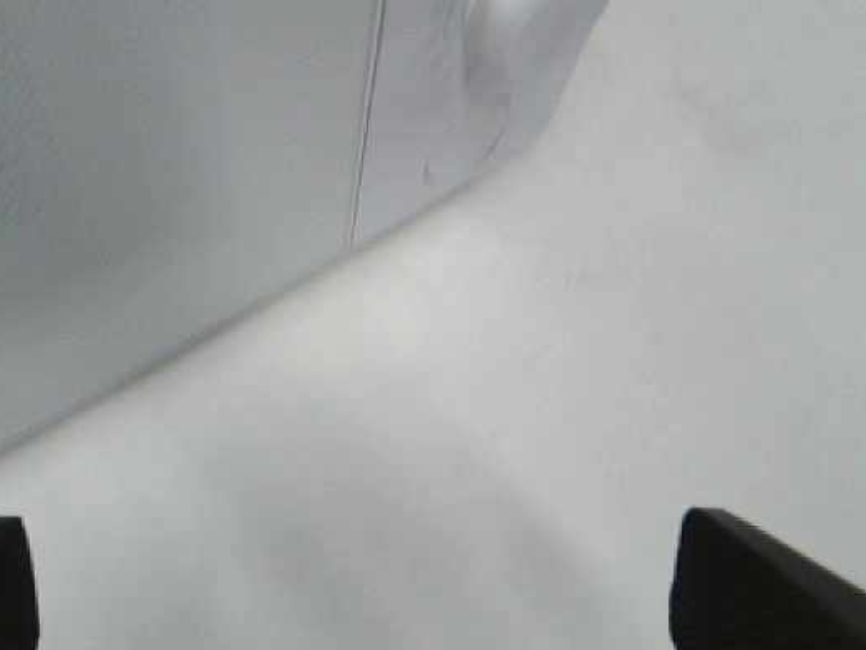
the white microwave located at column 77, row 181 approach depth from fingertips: 67 millimeters.
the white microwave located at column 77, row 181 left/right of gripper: Left.
